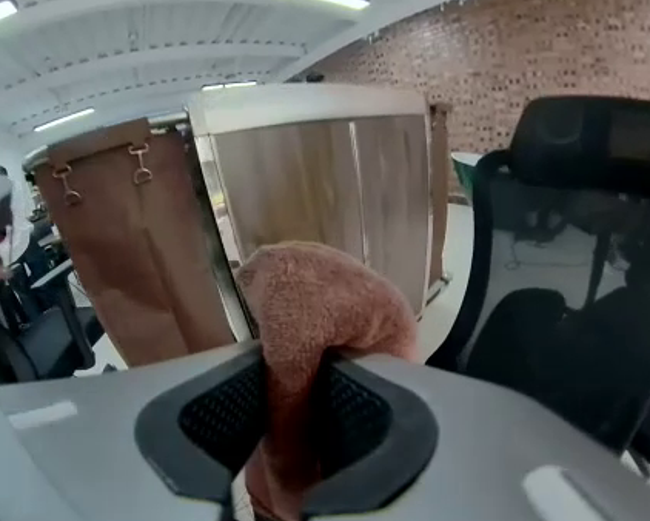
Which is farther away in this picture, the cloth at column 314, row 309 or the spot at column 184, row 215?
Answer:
the spot at column 184, row 215
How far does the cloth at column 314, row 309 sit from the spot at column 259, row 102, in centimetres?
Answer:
~40.9 cm
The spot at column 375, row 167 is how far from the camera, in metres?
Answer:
~0.601 m
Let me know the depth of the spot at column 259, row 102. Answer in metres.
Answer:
~0.347 m
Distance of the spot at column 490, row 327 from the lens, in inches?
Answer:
~17.0 in
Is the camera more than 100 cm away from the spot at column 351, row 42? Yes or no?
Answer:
yes
